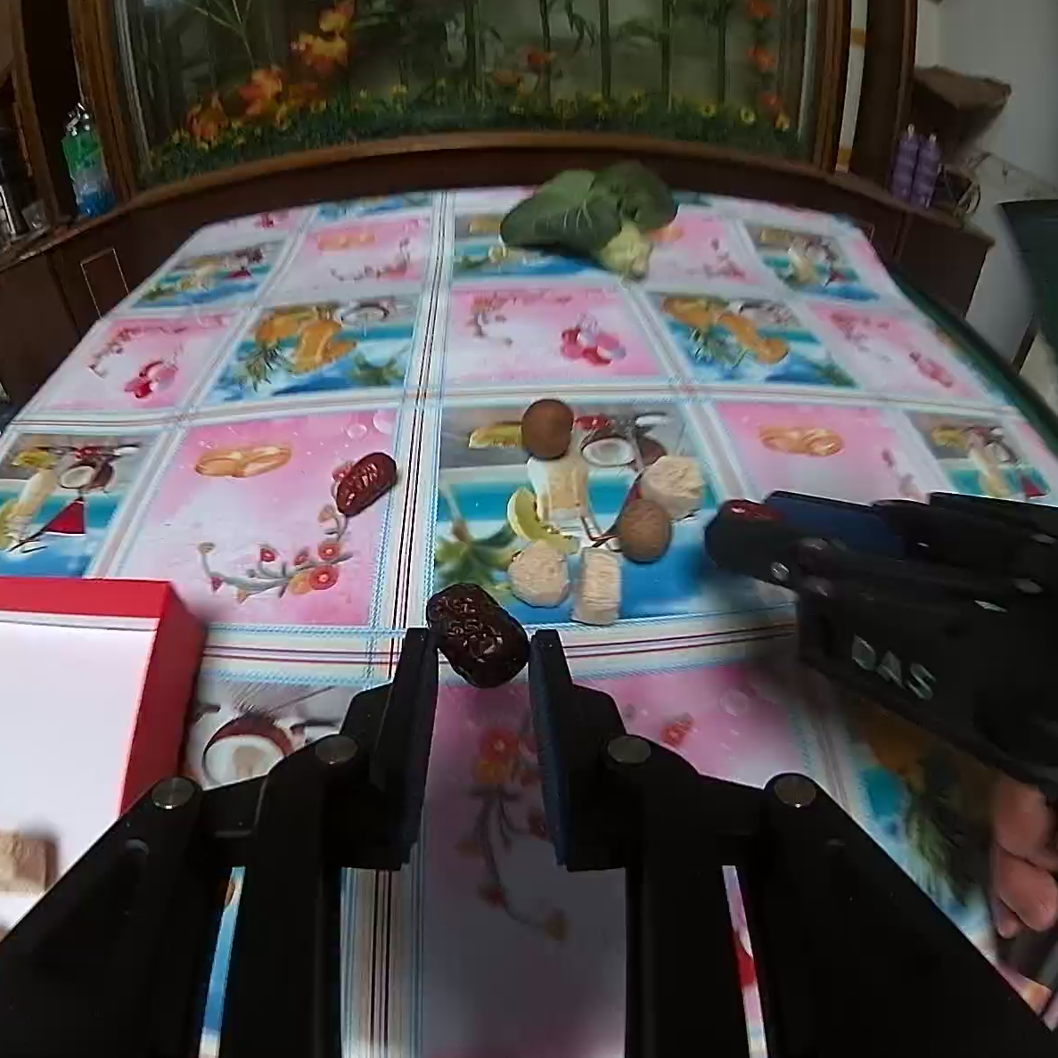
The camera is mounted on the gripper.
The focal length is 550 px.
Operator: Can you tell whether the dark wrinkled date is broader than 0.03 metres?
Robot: no
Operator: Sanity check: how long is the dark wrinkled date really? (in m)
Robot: 0.026 metres
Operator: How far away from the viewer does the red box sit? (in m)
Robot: 0.157 metres
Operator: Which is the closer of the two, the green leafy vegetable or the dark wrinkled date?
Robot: the dark wrinkled date
